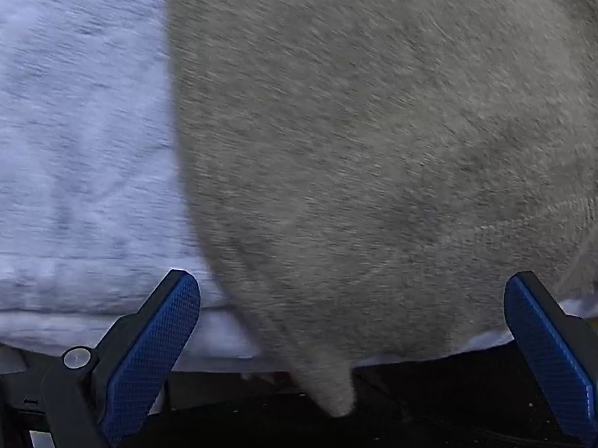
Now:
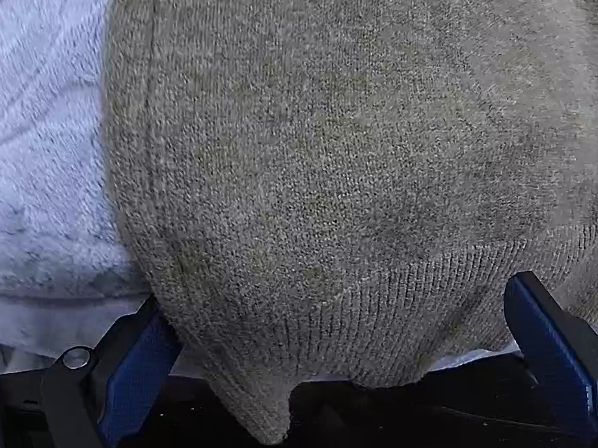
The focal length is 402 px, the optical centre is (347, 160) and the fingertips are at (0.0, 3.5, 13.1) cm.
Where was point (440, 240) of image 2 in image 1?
[446, 224]
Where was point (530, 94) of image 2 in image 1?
[506, 95]
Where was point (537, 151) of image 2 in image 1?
[521, 141]
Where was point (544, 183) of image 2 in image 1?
[533, 167]
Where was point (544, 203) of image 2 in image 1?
[536, 183]
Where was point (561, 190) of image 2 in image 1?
[552, 171]
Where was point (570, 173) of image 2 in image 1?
[559, 155]
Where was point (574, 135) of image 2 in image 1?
[557, 121]
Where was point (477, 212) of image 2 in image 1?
[475, 198]
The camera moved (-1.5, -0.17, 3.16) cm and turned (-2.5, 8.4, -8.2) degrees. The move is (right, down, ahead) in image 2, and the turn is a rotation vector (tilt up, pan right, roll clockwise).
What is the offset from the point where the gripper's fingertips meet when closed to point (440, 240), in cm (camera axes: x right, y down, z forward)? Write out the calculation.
Same point in image 1: (446, 224)
Lens distortion: small
With the camera's turn undone = (446, 224) rotated by (2.5, -8.4, 8.2) degrees = (376, 214)
Disparity in x = 376 - 440 = -64 px
Pixels from centre = 376 - 347 = 29 px
Depth = (focal length × move right - pixels from centre × move ahead) / disparity = (402 × (-1.5) - 29 × 3.16) / (-64) = (-603 - 91.64) / (-64) = -694.64 / (-64) = 10.9 cm
Right of the camera = (x - centre x) × depth / focal length = (440 - 347) × 10.9 / 402 = 2.5 cm
Down from the camera = (y - centre y) × depth / focal length = (240 - 160) × 10.9 / 402 = 2.2 cm
Offset = (right, down, depth) - fingertips = (2.5, 2.2, 10.9) - (0.0, 3.5, 13.1) = (2.5, -1.3, -2.2) cm
Between the fingers? maybe
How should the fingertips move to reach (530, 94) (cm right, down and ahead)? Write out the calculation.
Same point in image 1: (506, 95)
Lens distortion: large, but it has little effect on this depth
With the camera's turn undone = (506, 95) rotated by (2.5, -8.4, 8.2) degrees = (451, 99)
Disparity in x = 451 - 530 = -79 px
Pixels from centre = 451 - 347 = 104 px
Depth = (focal length × move right - pixels from centre × move ahead) / disparity = (402 × (-1.5) - 104 × 3.16) / (-79) = (-603 - 328.64) / (-79) = -931.64 / (-79) = 11.8 cm
Right of the camera ≈ 5.8 cm
Down from the camera ≈ -2.1 cm
Offset = (right, down, depth) - fingertips = (5.8, -2.1, 11.8) - (0.0, 3.5, 13.1) = (5.8, -5.6, -1.3) cm
Between the fingers? no
